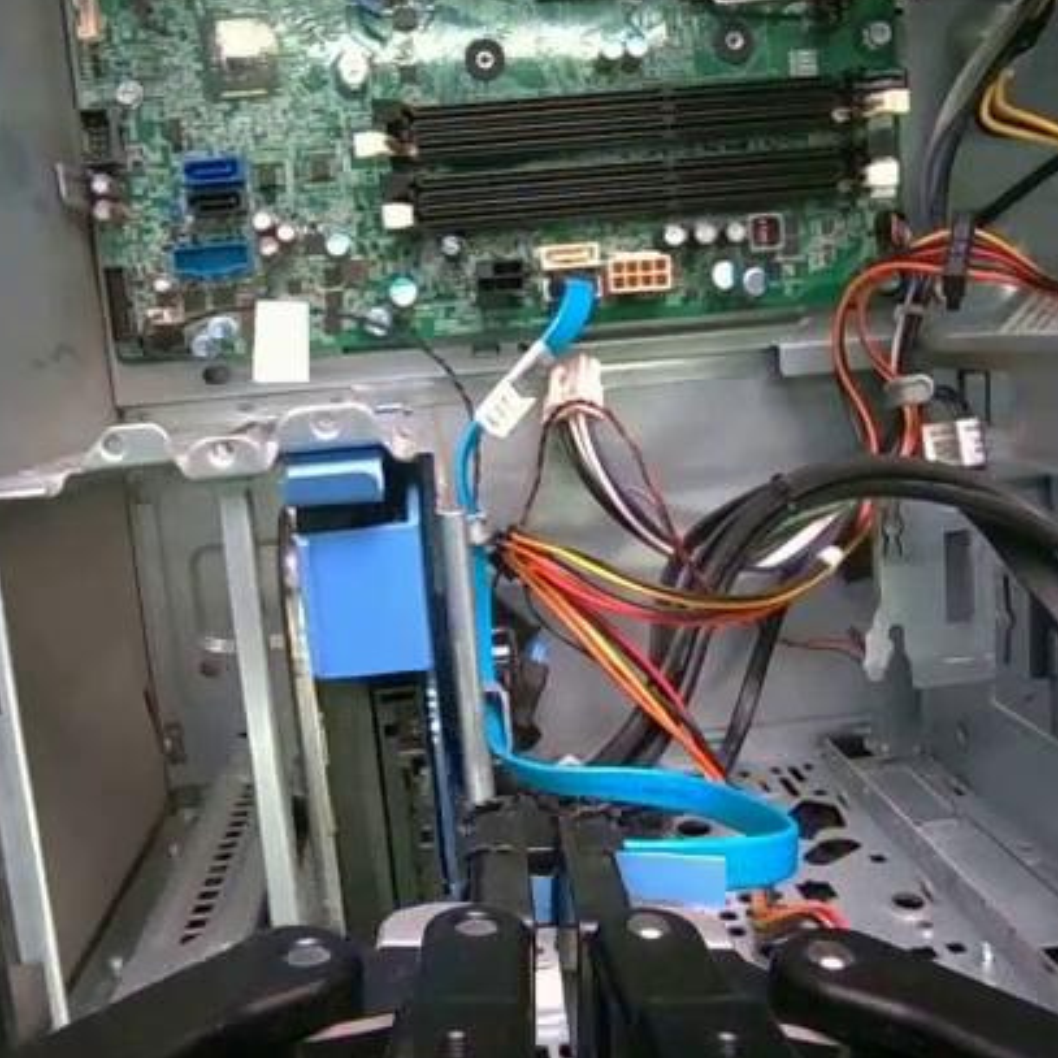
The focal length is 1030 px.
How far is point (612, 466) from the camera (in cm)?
30.7
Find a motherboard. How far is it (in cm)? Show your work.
Pixel: (404, 84)
Opposite edges: (78, 103), (895, 55)
Apparent size = sqrt((895 - 78)^2 + (103 - 55)^2) = 818 px
Real size ≈ 24.6 cm
Depth = focal length * real size / apparent size = 1030 * 24.6 / 818 = 31.0 cm
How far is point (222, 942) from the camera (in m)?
0.233
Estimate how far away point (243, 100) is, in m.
0.304
